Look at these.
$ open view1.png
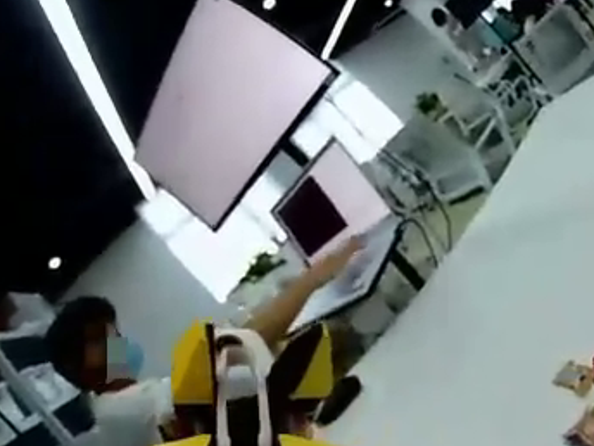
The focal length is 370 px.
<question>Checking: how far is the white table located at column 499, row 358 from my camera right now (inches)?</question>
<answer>around 13.8 inches</answer>
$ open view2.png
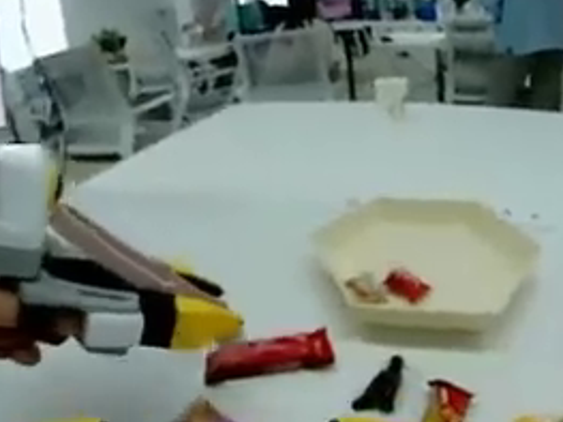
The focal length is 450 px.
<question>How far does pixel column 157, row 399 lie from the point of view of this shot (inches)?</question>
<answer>around 11.7 inches</answer>
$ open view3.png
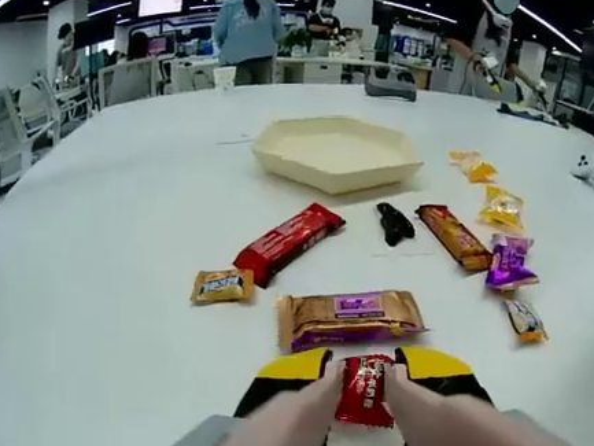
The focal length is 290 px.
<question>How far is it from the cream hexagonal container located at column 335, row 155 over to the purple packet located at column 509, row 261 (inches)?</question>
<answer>around 10.1 inches</answer>
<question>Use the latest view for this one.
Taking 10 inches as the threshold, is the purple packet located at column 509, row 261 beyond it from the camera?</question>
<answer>no</answer>
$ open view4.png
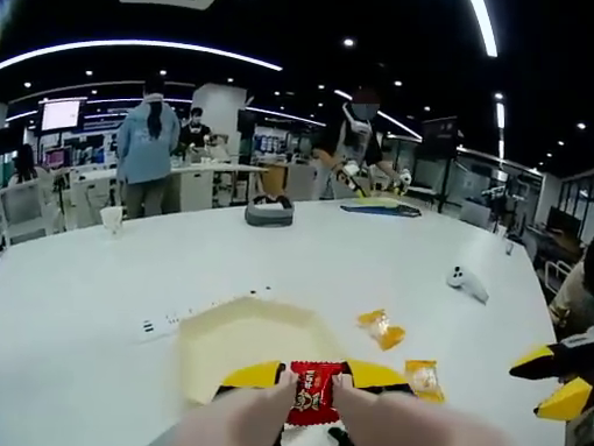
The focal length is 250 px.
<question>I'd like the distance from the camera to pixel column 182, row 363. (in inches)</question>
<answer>around 8.5 inches</answer>
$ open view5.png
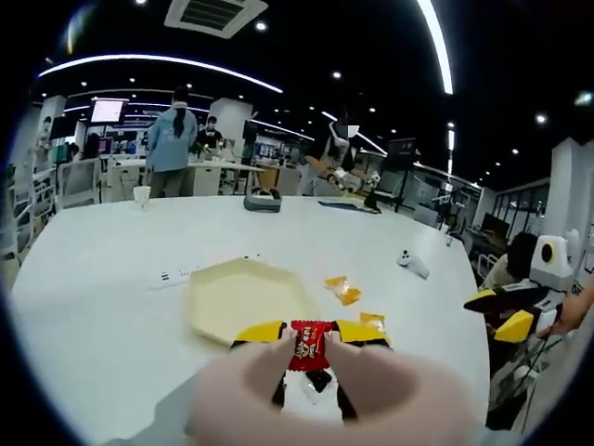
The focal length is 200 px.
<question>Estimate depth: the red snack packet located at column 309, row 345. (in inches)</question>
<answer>around 4.2 inches</answer>
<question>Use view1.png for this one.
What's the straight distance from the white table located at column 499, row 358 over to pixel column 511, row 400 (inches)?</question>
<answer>around 2.9 inches</answer>
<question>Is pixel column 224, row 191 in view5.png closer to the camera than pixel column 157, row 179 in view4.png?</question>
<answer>no</answer>
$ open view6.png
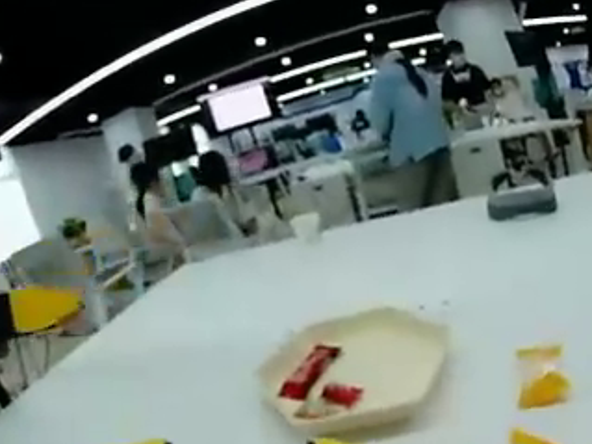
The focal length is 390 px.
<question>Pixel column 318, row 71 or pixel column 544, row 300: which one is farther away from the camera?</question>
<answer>pixel column 318, row 71</answer>
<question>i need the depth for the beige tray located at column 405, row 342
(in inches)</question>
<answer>around 17.0 inches</answer>
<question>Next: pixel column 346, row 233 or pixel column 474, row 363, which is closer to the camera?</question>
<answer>pixel column 474, row 363</answer>
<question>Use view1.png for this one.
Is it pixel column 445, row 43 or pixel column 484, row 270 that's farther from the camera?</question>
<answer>pixel column 445, row 43</answer>
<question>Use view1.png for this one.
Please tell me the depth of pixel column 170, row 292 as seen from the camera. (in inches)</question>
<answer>around 160.2 inches</answer>
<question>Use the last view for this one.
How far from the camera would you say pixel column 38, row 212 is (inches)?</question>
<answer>around 165.9 inches</answer>
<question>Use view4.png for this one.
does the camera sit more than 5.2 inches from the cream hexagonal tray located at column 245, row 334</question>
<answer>yes</answer>
